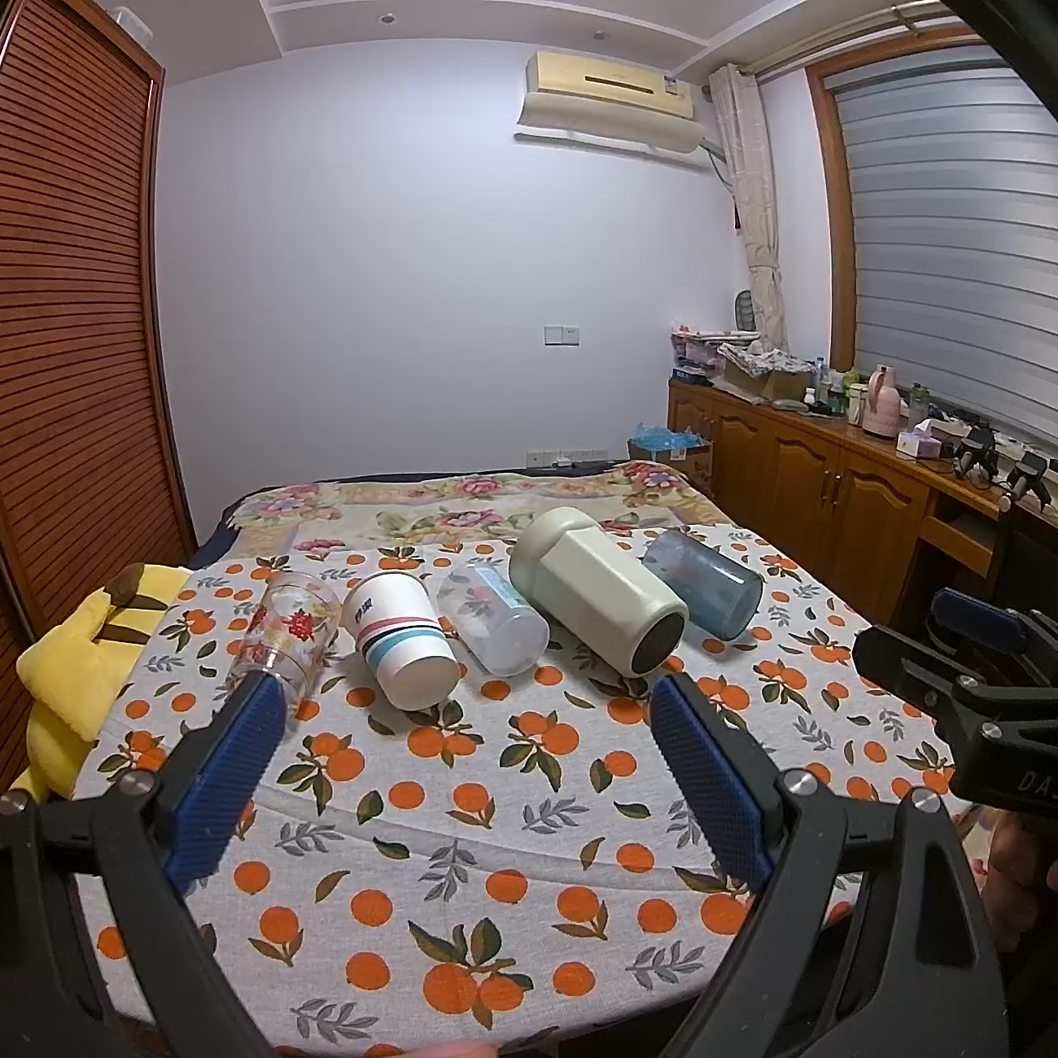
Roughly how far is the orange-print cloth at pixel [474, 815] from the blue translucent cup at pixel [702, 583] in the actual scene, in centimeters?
around 25.7 centimeters

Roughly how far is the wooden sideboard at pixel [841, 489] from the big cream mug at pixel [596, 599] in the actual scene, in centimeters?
around 147.7 centimeters

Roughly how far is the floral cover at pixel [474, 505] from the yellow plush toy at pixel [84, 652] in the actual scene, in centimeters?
around 106.2 centimeters

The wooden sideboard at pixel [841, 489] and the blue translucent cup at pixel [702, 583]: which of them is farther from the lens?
the wooden sideboard

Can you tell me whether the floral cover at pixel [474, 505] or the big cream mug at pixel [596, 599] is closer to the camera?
the big cream mug

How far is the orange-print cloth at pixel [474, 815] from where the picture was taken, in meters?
around 0.247 meters

